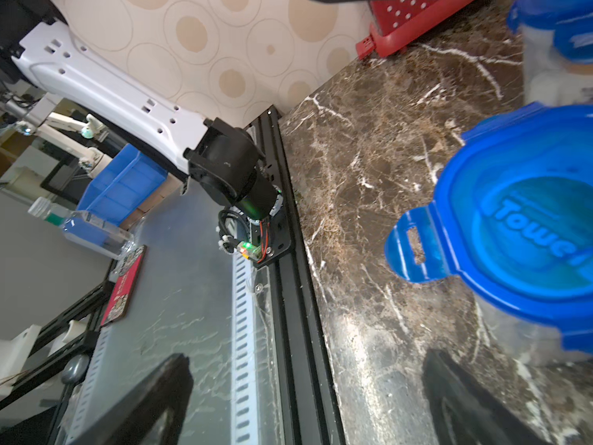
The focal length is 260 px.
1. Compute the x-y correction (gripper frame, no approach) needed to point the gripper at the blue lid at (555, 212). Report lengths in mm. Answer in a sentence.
The alignment correction needed for the blue lid at (555, 212) in the end effector's frame is 94 millimetres right and 44 millimetres up.
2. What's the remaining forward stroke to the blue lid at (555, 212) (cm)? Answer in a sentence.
In the gripper's forward direction, the gap from the tips to the blue lid at (555, 212) measures 2.8 centimetres.
